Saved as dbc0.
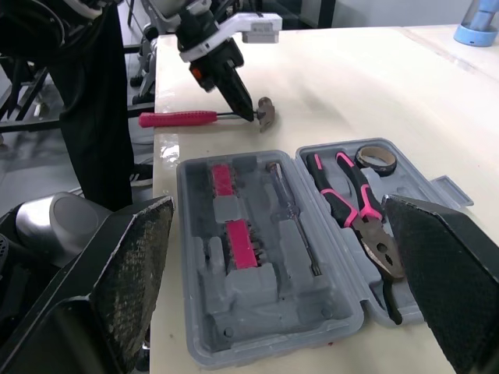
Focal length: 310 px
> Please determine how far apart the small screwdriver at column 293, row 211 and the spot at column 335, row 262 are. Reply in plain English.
About 6.4 centimeters.
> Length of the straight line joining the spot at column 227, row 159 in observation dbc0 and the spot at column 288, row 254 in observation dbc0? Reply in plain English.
Around 12.6 centimeters, point to point.
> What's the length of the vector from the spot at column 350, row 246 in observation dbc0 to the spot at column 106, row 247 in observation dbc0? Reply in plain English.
About 22.0 centimeters apart.
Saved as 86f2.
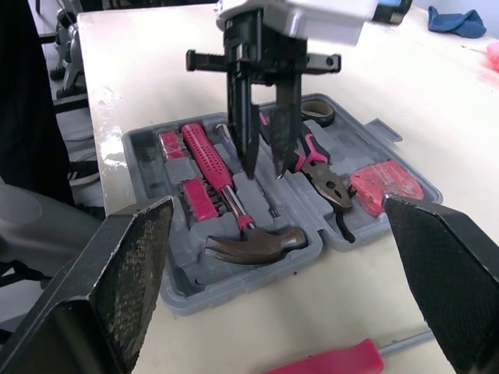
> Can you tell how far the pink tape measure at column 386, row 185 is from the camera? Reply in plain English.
I'd estimate 26.9 centimeters.
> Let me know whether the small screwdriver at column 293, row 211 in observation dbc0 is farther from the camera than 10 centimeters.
Yes.
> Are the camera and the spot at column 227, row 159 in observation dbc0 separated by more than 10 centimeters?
Yes.
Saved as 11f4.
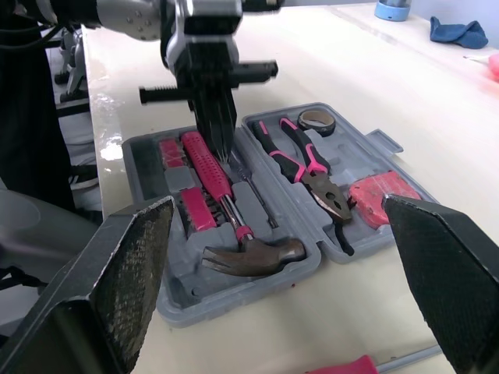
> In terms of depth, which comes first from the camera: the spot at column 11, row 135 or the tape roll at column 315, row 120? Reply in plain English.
The tape roll at column 315, row 120 sits closer.
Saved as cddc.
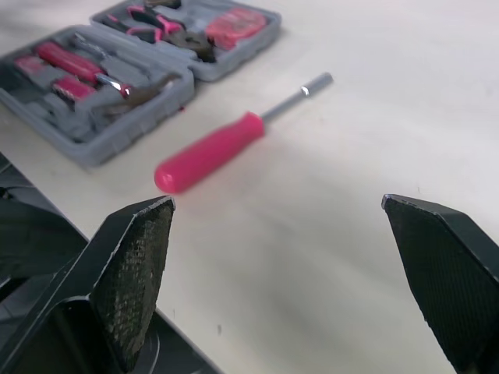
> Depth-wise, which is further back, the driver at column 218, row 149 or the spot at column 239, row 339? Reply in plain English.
My answer is the driver at column 218, row 149.
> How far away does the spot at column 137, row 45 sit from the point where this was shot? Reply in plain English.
Somewhere near 30.0 centimeters.
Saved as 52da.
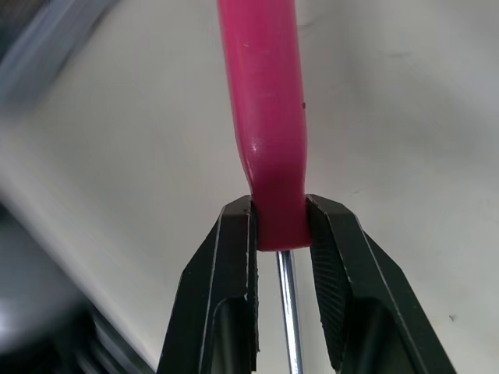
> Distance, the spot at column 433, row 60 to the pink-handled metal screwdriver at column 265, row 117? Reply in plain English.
I get 7.6 centimeters.
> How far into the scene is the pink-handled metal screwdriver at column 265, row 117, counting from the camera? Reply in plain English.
The camera is 8.1 centimeters from the pink-handled metal screwdriver at column 265, row 117.
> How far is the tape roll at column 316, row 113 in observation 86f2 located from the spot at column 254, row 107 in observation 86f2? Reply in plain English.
It comes to 16.1 centimeters.
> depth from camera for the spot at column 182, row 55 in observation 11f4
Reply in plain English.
I'd estimate 25.2 centimeters.
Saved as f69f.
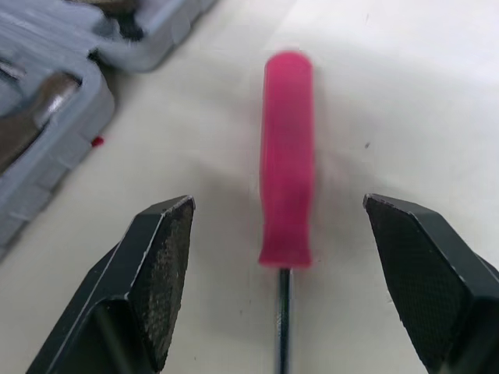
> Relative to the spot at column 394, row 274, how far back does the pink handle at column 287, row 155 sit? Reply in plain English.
My estimate is 2.6 centimeters.
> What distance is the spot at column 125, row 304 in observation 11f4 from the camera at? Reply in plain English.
The depth is 6.5 centimeters.
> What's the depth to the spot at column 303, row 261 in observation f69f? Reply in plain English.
9.7 centimeters, roughly.
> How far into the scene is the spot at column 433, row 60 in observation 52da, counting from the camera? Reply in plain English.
Estimated at 11.2 centimeters.
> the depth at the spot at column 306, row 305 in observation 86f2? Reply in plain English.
Close to 20.9 centimeters.
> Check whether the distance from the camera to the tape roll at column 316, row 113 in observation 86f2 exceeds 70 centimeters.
No.
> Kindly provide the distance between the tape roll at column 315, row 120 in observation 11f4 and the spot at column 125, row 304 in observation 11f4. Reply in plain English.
Roughly 32.1 centimeters in a straight line.
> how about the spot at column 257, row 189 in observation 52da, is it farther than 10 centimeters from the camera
No.
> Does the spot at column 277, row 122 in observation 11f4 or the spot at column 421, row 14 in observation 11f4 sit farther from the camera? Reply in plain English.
The spot at column 421, row 14 in observation 11f4 is the more distant one.
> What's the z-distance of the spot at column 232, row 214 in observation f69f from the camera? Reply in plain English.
Approximately 11.3 centimeters.
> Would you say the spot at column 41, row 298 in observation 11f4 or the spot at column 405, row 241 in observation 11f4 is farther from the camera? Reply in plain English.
The spot at column 405, row 241 in observation 11f4 is further.
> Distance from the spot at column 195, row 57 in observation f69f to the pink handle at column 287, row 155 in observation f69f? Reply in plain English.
I get 7.4 centimeters.
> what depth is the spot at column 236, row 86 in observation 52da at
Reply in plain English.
Its depth is about 8.2 centimeters.
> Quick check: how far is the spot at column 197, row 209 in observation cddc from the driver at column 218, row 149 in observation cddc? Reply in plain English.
Straight line: 4.4 centimeters.
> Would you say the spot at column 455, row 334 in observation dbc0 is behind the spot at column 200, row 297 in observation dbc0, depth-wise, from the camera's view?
No.
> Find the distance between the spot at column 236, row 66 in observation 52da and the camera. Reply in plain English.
The camera is 8.1 centimeters from the spot at column 236, row 66 in observation 52da.
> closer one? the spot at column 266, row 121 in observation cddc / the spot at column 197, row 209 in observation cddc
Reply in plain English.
The spot at column 197, row 209 in observation cddc.
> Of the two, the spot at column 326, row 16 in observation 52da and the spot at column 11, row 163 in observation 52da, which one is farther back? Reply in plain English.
Looks like the spot at column 11, row 163 in observation 52da.
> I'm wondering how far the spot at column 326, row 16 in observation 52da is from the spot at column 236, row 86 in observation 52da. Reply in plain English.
It's about 6.0 centimeters.
